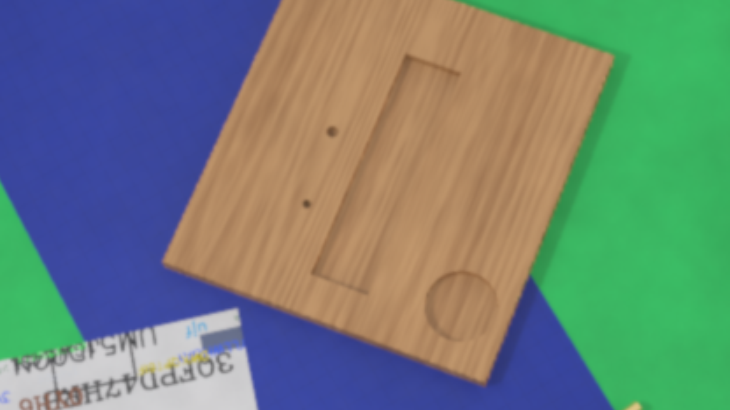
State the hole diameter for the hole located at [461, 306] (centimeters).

4

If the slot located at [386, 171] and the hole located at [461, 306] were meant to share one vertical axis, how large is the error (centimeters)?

9

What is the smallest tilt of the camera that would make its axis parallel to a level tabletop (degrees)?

70

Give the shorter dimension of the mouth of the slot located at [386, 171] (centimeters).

3

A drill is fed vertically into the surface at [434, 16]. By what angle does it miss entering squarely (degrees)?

0

